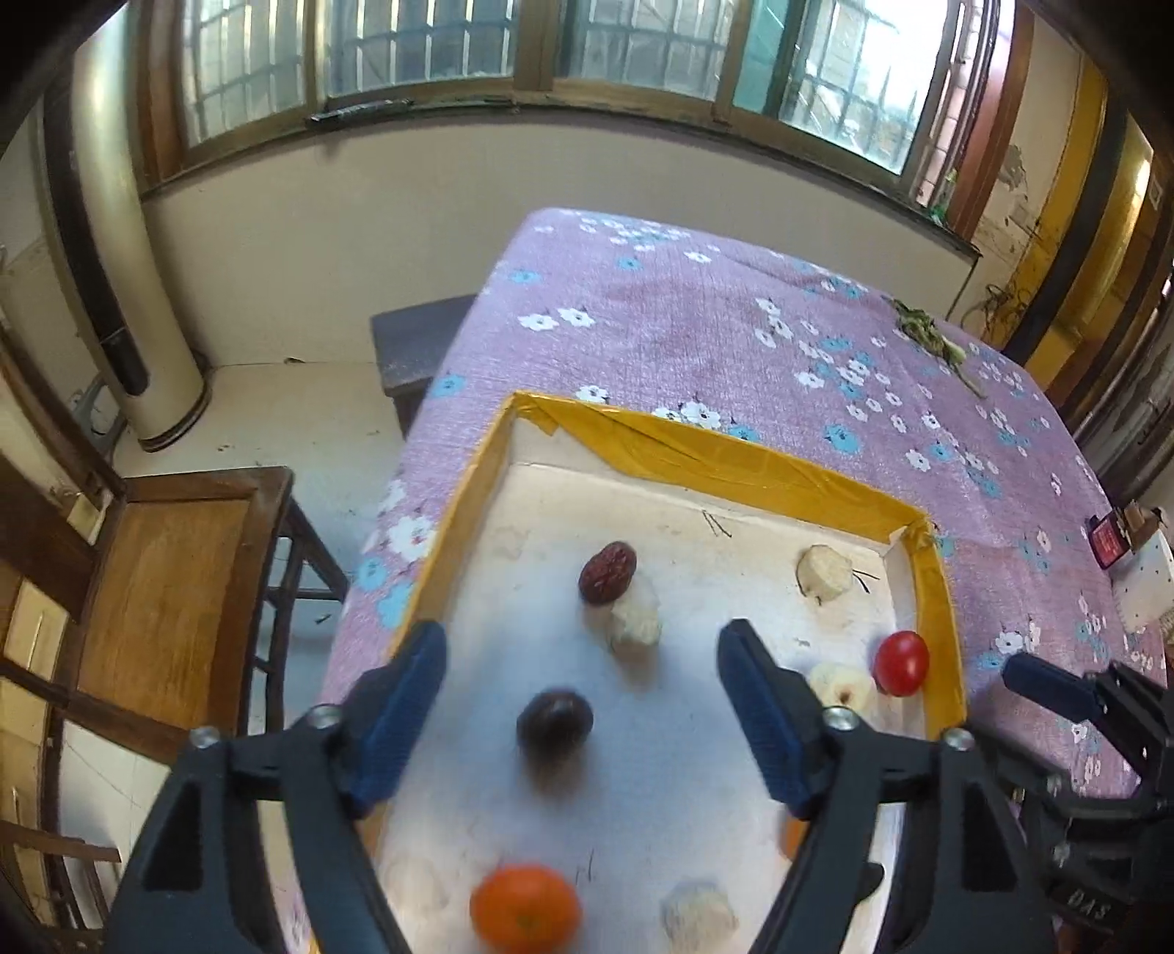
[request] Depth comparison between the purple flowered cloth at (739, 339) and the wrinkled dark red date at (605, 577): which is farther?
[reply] purple flowered cloth
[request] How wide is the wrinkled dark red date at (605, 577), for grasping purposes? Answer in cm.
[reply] 1.9
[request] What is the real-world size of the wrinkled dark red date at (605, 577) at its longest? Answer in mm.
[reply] 28
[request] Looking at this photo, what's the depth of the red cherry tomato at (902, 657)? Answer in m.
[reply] 0.157
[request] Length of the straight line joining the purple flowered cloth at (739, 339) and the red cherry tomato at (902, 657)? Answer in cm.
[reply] 25.7
